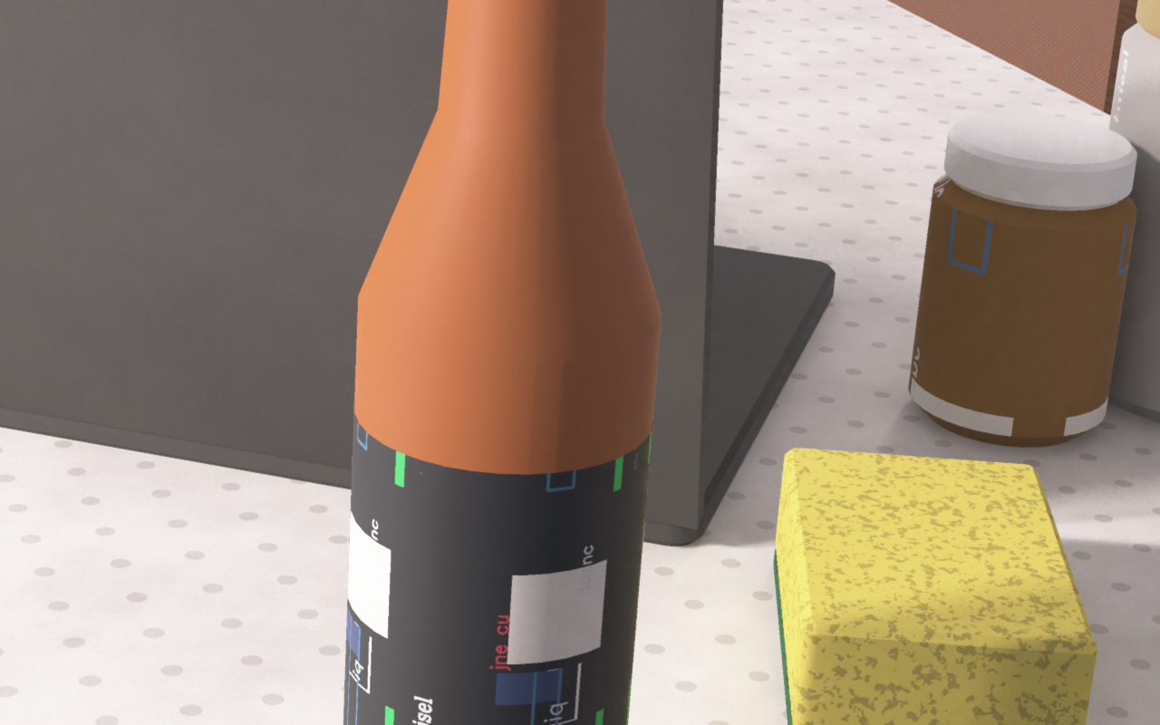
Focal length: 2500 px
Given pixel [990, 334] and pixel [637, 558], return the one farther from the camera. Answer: Pixel [990, 334]
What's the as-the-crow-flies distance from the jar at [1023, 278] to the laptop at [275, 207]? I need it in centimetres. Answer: About 23.7 centimeters
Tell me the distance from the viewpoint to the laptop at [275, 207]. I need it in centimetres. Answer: About 68.5 centimeters
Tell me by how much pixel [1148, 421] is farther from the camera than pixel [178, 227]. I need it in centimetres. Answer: About 12.7 centimeters
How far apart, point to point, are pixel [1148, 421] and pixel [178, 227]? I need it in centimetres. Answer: About 33.1 centimeters
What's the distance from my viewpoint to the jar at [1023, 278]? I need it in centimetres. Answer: About 77.1 centimeters
